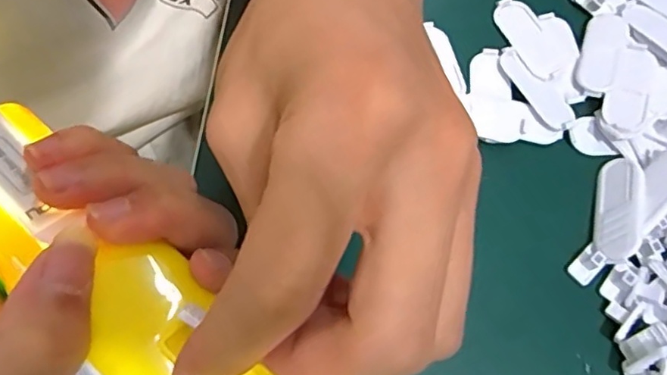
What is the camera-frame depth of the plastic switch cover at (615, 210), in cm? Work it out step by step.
Edges: (623, 157), (614, 264)
Actual size across the view ≈ 4.7 cm
Size in pixels = √((623 − 614)² + (264 − 157)²) = 107 px
Focal length ≈ 590 px
Distance from the camera = focal length × actual size ÷ size in pixels = 590 × 4.7 ÷ 107 = 25.9 cm
